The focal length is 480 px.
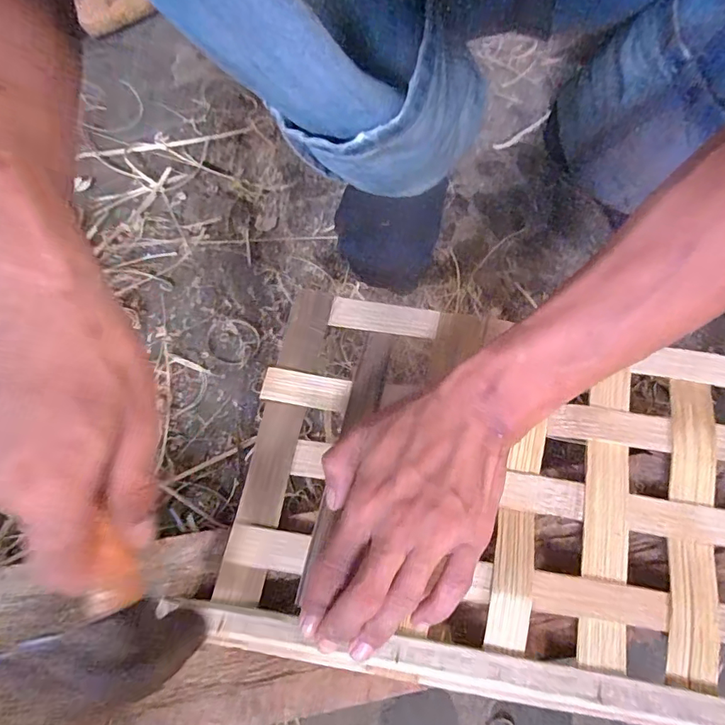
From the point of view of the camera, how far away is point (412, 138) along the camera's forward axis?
30.9 cm

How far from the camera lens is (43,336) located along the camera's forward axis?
0.635 feet

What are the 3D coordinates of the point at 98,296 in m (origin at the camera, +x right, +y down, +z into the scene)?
(-0.103, -0.025, 0.207)

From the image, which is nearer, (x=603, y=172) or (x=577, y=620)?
(x=577, y=620)

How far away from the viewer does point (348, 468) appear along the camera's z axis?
271 millimetres

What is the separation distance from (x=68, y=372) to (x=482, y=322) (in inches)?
12.08

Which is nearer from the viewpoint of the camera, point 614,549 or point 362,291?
point 614,549

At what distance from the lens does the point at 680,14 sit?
0.317 metres

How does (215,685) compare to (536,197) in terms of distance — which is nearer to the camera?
(215,685)

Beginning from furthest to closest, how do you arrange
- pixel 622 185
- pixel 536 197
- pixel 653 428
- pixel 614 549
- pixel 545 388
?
pixel 536 197, pixel 622 185, pixel 653 428, pixel 614 549, pixel 545 388

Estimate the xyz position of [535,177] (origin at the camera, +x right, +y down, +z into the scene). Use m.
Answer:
(0.173, -0.181, 0.475)

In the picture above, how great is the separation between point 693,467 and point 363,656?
0.761 feet

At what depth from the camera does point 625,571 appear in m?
0.263

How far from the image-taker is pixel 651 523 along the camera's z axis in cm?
27.5

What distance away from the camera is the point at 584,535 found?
27.3 cm

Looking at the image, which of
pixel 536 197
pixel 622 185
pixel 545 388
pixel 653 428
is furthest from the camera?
pixel 536 197

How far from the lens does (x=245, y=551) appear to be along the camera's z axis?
0.938 ft

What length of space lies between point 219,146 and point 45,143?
0.312 meters

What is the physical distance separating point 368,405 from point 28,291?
19.0 centimetres

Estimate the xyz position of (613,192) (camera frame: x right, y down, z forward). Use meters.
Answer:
(0.209, -0.139, 0.389)

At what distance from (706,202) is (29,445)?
0.974 ft

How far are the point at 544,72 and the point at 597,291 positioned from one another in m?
0.419

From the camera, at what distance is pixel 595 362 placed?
23.4cm
